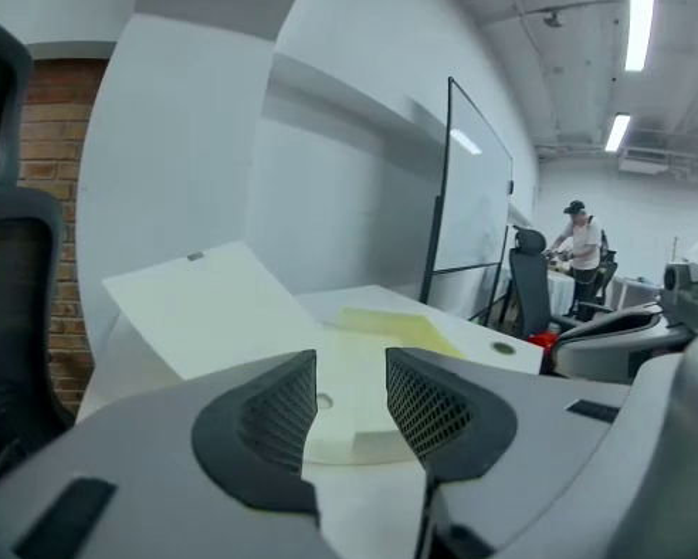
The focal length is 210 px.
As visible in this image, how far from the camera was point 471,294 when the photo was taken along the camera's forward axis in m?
2.06

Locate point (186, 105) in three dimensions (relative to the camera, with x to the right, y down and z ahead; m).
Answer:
(-0.364, -0.369, 0.307)

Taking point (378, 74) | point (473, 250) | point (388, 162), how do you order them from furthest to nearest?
point (473, 250), point (388, 162), point (378, 74)

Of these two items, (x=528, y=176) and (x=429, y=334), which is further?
(x=528, y=176)

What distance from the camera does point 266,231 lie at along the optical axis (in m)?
0.70

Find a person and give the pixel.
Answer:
(583, 240)

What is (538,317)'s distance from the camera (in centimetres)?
102.2

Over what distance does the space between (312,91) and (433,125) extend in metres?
0.62

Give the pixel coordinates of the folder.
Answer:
(219, 304)

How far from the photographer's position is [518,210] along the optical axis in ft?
7.79

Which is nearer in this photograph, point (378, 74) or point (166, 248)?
point (166, 248)

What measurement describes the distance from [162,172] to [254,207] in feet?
1.06

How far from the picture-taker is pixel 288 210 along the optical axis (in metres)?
0.72

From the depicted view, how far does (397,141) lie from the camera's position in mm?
924

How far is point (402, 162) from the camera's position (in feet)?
3.23

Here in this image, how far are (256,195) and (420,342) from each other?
640 millimetres

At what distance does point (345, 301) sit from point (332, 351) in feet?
0.90

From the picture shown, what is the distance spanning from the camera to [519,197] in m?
2.34

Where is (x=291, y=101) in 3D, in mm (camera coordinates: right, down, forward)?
(-205, -620, 583)
